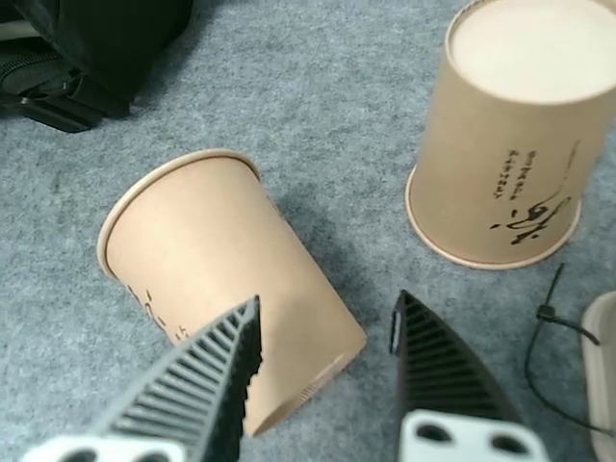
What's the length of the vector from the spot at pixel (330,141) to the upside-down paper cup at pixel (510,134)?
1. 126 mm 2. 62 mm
1.

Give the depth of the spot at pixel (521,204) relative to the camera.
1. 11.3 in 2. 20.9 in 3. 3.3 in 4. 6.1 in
4.

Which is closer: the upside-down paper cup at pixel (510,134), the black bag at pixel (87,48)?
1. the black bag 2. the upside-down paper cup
2.

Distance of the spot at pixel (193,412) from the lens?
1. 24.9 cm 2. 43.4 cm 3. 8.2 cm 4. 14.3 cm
3.

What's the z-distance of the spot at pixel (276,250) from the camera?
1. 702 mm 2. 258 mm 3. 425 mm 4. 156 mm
4.

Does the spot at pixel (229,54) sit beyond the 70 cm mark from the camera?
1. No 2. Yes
1.

